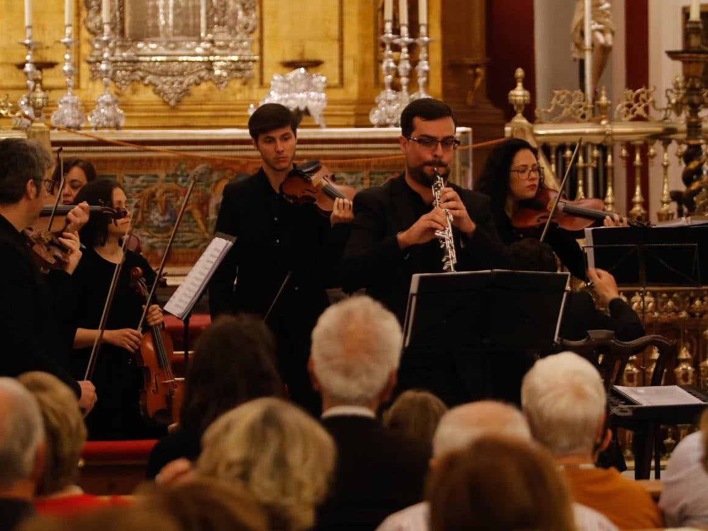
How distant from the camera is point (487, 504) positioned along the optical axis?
171 inches

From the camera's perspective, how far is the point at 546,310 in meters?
9.48

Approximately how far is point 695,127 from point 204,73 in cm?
587

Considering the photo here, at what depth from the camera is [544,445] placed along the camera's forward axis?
646 centimetres

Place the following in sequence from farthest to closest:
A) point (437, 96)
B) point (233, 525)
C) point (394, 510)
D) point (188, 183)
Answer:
point (437, 96) → point (188, 183) → point (394, 510) → point (233, 525)

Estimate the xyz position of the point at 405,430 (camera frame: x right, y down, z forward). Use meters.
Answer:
(0.14, 0.44, 7.20)

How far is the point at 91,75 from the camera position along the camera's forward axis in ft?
72.4

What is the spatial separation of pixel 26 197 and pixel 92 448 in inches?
36.8

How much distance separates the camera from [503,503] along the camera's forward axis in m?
4.33

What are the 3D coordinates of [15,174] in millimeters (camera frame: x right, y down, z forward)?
(-1145, -308, 9164)

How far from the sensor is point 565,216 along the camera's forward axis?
13453mm

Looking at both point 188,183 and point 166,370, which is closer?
point 166,370

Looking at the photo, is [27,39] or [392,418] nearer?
[392,418]

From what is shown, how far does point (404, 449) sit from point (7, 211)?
3.17 meters

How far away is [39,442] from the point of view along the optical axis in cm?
537

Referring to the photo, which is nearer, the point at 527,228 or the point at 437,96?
the point at 527,228

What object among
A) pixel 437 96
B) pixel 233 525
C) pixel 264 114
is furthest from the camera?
pixel 437 96

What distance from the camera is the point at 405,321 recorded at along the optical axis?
359 inches

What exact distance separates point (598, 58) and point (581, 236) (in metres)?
8.39

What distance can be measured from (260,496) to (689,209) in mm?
13041

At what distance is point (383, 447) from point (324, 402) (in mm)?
582

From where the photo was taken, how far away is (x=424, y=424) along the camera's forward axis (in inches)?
284

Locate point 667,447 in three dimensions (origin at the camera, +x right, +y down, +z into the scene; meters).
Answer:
(1.66, 0.96, 14.32)
